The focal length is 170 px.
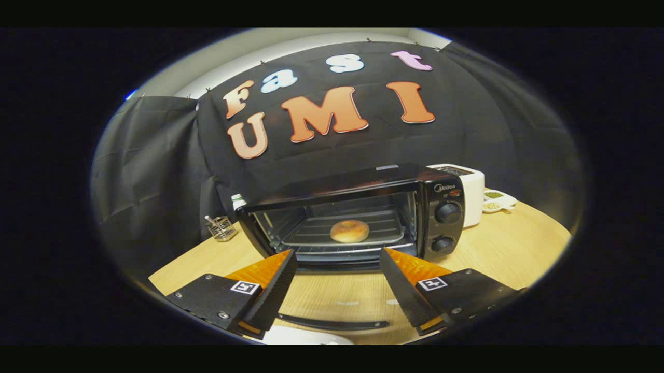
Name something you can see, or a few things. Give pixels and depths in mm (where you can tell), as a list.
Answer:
- white toaster (470, 192): 257 mm
- wire holder (222, 228)
- round wooden table (508, 248)
- black toaster oven (362, 178)
- round golden bun (348, 230): 295 mm
- wire rack (379, 220)

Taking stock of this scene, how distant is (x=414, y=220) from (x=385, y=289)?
13.6 cm

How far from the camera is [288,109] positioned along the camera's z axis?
0.699 meters

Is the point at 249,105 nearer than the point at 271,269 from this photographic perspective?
No

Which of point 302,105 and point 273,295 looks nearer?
point 273,295

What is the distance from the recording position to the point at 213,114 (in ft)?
2.458

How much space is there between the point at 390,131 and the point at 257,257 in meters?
0.734

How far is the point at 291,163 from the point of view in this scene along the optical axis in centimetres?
81.1

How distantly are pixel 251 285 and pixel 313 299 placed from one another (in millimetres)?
211

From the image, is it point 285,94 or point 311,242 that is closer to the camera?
point 311,242

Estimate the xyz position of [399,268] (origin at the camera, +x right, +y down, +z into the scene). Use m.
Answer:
(0.045, 0.065, 0.101)

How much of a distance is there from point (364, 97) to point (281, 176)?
0.606 metres

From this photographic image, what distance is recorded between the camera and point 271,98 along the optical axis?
2.258 ft

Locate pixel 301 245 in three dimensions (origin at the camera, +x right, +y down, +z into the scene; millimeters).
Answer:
(-70, 126, 306)

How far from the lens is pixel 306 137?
0.747 metres

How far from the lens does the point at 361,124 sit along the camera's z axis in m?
0.677

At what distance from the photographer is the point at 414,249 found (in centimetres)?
22.3

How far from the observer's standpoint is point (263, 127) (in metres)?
0.759
